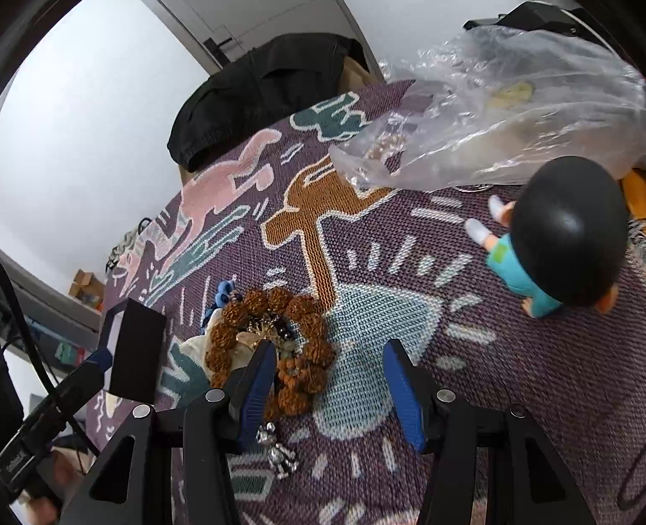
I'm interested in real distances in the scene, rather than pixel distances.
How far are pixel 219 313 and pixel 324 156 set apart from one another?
0.22 m

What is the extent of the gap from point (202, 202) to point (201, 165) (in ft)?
0.74

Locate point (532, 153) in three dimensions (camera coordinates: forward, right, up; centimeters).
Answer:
(10.4, 12.0, 6.6)

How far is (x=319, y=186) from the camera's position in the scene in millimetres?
261

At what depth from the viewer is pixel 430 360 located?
0.13m

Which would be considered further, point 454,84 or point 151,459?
point 454,84

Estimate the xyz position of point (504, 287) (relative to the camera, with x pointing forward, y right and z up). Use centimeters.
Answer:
(13.0, 11.1, -1.3)

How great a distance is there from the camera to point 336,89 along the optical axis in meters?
0.43

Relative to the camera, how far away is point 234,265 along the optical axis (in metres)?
0.27

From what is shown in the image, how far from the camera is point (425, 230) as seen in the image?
0.18m

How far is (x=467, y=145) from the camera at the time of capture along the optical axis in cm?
12.1

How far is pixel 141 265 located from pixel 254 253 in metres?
0.34

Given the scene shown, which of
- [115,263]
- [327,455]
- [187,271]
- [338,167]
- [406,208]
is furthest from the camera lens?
[115,263]

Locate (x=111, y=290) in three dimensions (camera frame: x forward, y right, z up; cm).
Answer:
(46.1, -49.9, -5.4)

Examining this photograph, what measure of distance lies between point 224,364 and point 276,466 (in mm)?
79

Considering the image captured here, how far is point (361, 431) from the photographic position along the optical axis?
0.13 metres

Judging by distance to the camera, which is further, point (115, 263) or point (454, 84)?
point (115, 263)

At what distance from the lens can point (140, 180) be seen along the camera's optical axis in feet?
4.66

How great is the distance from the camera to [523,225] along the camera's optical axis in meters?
0.08

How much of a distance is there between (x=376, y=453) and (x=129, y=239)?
80.68 inches

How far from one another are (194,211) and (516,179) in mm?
429

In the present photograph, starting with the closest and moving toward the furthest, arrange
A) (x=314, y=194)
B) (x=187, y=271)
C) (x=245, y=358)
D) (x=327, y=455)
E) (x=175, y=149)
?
(x=327, y=455) → (x=245, y=358) → (x=314, y=194) → (x=187, y=271) → (x=175, y=149)
